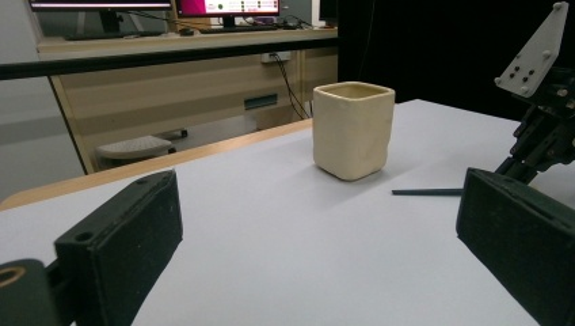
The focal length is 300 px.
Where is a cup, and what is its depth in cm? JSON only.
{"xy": [353, 129], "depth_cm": 33.6}
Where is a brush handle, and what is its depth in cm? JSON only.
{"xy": [426, 192], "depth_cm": 34.3}
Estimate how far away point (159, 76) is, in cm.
134.2
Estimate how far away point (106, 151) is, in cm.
176.2
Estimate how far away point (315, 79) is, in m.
1.814
